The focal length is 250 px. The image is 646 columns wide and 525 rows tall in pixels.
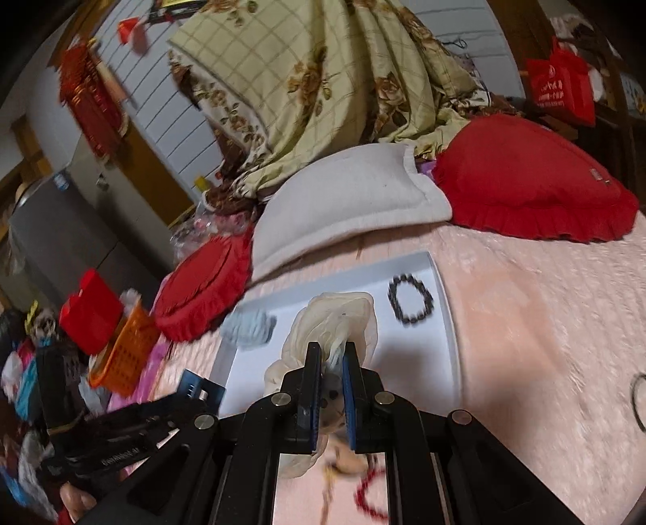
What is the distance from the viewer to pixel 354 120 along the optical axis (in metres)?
0.664

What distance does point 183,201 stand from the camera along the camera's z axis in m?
1.200

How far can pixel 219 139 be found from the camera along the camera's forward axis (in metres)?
0.794

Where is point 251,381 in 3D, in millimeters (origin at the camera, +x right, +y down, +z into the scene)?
(-108, 138, 334)

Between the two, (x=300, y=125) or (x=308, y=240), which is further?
(x=300, y=125)

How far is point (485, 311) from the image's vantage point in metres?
0.229

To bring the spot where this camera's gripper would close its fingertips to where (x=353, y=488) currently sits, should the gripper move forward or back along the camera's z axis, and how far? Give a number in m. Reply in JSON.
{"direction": "forward", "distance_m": 0.050}

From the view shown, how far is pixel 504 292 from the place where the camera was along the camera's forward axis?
8.76 inches

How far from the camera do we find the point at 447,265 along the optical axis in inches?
11.69

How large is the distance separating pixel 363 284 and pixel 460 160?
27.9 centimetres

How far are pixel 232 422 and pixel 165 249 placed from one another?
182.4 centimetres

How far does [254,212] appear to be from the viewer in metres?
0.903

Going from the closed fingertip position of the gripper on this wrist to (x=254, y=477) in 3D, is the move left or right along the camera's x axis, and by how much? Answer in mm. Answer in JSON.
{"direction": "left", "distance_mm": 18}

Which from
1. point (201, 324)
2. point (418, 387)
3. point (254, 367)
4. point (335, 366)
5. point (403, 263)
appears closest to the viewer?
point (335, 366)

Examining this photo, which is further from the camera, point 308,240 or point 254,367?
point 308,240

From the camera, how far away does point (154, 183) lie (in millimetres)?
1110

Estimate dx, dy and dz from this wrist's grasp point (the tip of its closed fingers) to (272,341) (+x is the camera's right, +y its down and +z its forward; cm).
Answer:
(-8.2, 4.7, 23.9)

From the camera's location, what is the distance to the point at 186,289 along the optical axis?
1.603 ft

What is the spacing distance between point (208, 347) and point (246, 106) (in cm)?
89.5

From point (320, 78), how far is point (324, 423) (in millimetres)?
937

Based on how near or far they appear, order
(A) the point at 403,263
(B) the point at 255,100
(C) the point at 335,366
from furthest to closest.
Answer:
(B) the point at 255,100
(A) the point at 403,263
(C) the point at 335,366

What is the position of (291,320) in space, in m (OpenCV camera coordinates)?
(-0.052, 0.052, 0.379)

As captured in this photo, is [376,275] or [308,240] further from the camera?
[308,240]

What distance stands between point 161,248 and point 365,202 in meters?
1.673

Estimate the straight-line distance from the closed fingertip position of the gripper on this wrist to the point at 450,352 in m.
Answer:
0.163

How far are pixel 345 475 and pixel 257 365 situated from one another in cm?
20.9

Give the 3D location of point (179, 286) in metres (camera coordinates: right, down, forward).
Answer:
(-0.340, -0.002, 0.512)
